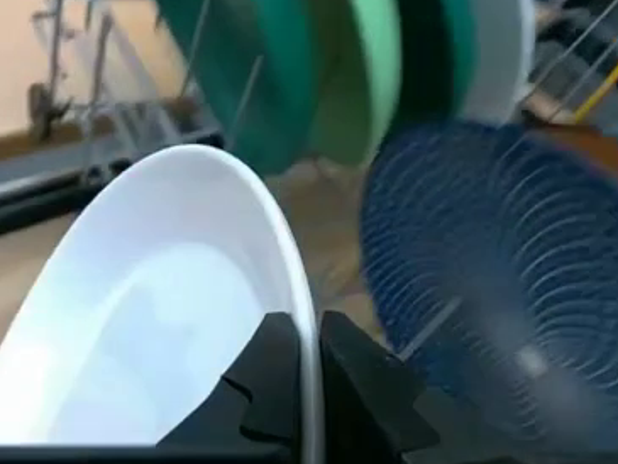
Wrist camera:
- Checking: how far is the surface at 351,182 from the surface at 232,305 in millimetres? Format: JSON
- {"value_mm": 379}
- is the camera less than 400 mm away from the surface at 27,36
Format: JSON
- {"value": false}
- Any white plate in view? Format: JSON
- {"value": true}
